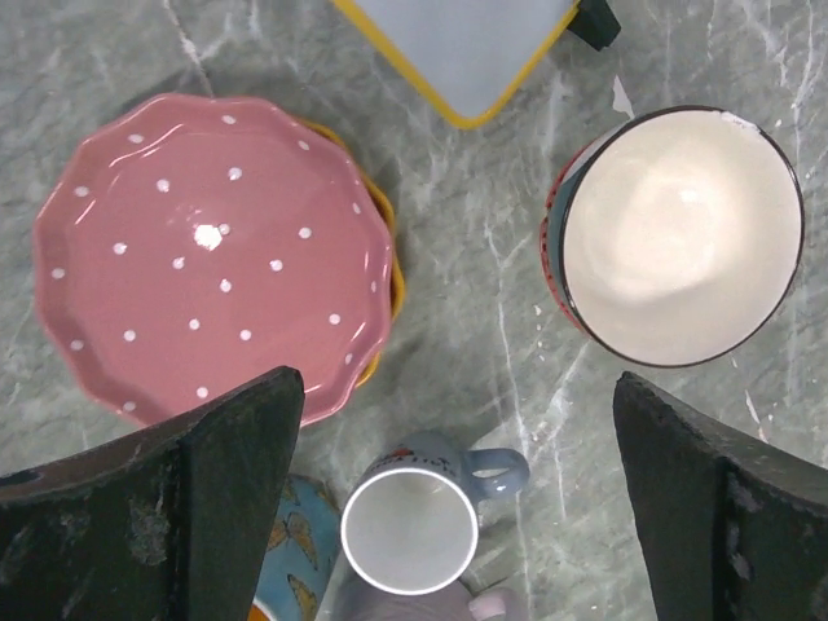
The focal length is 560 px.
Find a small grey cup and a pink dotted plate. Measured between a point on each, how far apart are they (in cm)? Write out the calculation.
Small grey cup: pixel (412, 528), depth ≈ 31.1 cm
Pink dotted plate: pixel (210, 254), depth ≈ 31.7 cm
Difference across the image ≈ 19.2 cm
Depth difference = 31.7 − 31.1 = 0.6 cm
Distance = √(difference across the image² + depth difference²) = √(19.2² + 0.6²) = 19.2 cm
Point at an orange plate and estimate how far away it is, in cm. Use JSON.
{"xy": [399, 295], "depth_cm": 32.4}
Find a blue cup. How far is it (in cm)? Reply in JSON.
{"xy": [287, 558], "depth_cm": 29.1}
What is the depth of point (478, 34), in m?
0.27
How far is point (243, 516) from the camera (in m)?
0.11
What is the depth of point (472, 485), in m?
0.30
